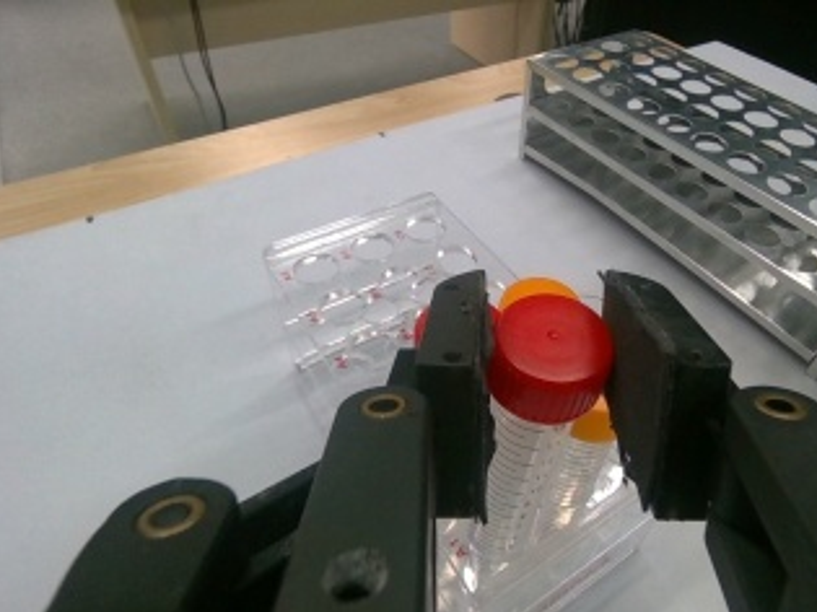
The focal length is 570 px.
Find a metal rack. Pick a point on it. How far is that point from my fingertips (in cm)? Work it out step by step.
Where the fingertips would meet: at (537, 321), depth ≈ 11.2 cm
Metal rack: at (748, 185), depth ≈ 26.8 cm
Ahead = object depth − fingertip depth = 26.8 − 11.2 = 15.6 cm
Right of the fingertips ≈ 11.5 cm
Down from the fingertips ≈ -6.2 cm
Total distance = √(ahead² + right² + down²) = √(15.6² + 11.5² + (-6.2)²) = 20.3 cm
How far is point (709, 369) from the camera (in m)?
0.07
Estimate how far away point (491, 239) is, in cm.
34.5
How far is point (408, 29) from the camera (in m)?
2.45
